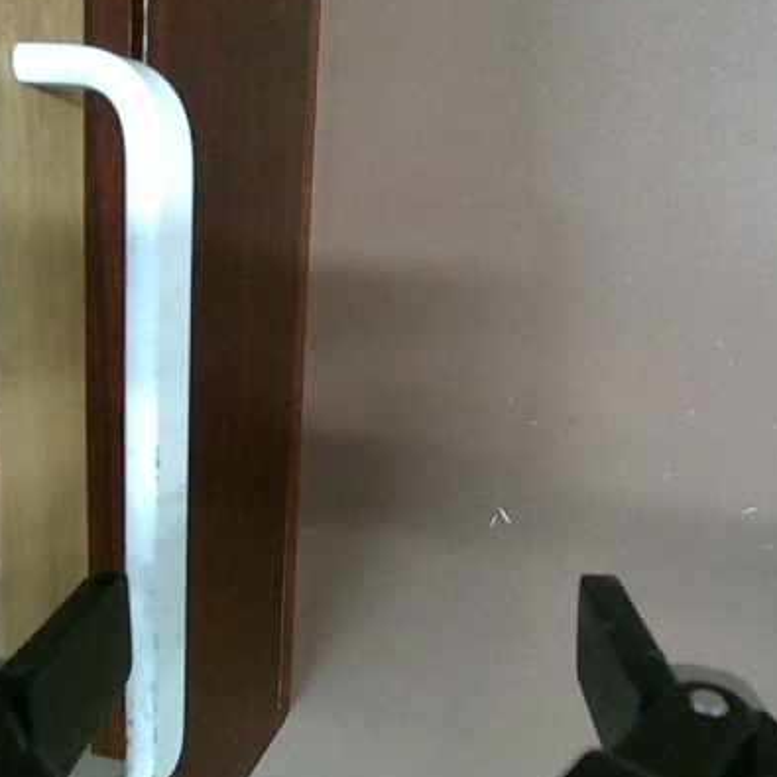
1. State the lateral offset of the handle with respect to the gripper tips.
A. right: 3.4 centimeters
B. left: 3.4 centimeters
B. left: 3.4 centimeters
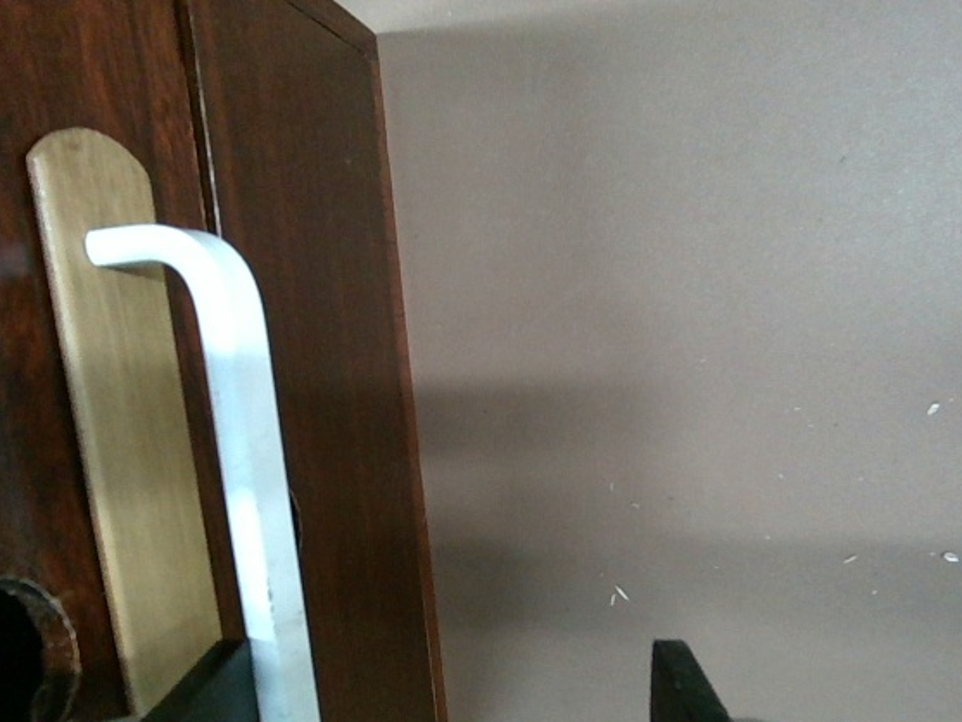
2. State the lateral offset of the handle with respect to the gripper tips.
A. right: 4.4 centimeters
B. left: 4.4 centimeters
B. left: 4.4 centimeters
